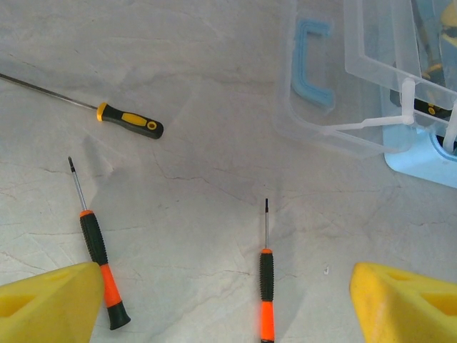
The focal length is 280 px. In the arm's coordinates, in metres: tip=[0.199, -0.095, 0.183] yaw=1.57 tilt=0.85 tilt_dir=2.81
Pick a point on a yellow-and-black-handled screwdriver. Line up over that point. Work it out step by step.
Yellow-and-black-handled screwdriver: at (128, 121)
Where the gripper would land: (159, 274)
Gap right in the image ≈ -0.038 m
Gap up in the image ≈ 0.131 m
Image right, in the arm's axes = (cos(yaw), sin(yaw)) = (cos(1.57), sin(1.57)) = (0.001, 1.000)
Image up, in the arm's axes = (-sin(yaw), cos(yaw)) = (-1.000, 0.001)
Move = gap right × image right + gap up × image up = -0.038 × (0.001, 1.000) + 0.131 × (-1.000, 0.001) = (-0.131, -0.038) m
New position = tip + move = (0.199, -0.095) + (-0.131, -0.038) = (0.068, -0.133) m
Distance to move = √((-0.131)² + (-0.038)²) = 0.136 m
Lined up before the move (within 0.02 m)? 0.136 ≥ 0.02, so no
